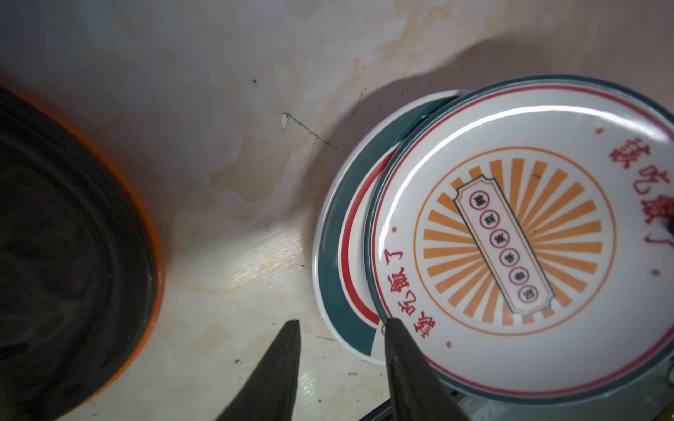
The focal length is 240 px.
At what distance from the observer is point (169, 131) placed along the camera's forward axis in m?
0.109

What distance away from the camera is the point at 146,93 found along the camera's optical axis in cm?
10.3

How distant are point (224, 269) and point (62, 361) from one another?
0.238ft

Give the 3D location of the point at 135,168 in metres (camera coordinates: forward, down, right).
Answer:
(0.108, -0.015, -0.094)

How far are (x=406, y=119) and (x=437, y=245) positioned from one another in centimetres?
7.7

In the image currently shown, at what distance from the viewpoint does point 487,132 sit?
0.439 feet

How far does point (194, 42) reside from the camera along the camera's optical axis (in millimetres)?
104

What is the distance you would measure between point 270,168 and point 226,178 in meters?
0.022

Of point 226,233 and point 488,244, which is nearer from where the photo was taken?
point 226,233

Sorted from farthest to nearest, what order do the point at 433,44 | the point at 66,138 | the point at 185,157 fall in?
the point at 433,44 → the point at 185,157 → the point at 66,138

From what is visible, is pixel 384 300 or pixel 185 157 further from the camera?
pixel 384 300

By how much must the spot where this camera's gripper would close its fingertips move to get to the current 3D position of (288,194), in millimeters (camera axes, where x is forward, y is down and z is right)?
(40, -55, -28)

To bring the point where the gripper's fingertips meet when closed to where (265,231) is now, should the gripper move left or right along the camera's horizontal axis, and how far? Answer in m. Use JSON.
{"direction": "left", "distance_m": 0.041}

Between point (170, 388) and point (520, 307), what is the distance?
22.5 cm

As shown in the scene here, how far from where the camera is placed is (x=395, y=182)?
136 millimetres

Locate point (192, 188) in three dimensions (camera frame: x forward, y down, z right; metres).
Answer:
(0.118, -0.006, -0.073)

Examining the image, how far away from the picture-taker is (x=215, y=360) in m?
0.146

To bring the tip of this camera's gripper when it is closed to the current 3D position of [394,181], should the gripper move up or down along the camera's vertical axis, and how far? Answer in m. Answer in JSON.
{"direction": "up", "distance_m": 0.062}

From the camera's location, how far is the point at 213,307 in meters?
0.137

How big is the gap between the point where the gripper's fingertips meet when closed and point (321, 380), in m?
0.114

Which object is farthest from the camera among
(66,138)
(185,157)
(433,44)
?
(433,44)

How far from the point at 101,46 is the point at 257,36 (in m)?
0.062

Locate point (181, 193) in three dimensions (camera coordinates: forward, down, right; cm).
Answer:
(11.7, -0.4, -7.8)

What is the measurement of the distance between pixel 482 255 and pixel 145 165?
193mm

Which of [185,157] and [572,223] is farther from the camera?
[572,223]

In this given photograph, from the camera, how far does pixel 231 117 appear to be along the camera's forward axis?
0.115 meters

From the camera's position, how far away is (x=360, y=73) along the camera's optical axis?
0.424 ft
